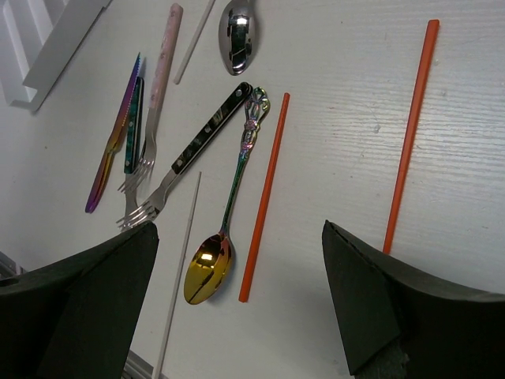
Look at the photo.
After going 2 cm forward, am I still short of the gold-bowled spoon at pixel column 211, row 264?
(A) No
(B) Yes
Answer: (B) Yes
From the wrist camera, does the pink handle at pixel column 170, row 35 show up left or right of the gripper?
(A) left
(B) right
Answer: (A) left
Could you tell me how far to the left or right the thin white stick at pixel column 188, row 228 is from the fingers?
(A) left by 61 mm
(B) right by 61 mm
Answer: (A) left by 61 mm
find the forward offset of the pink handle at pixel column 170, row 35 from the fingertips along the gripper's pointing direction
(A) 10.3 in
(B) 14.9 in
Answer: (A) 10.3 in
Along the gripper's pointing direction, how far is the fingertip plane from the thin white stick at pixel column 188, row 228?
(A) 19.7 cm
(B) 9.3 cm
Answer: (B) 9.3 cm
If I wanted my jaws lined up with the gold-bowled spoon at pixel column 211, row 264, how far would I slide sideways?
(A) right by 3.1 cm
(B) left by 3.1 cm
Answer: (B) left by 3.1 cm
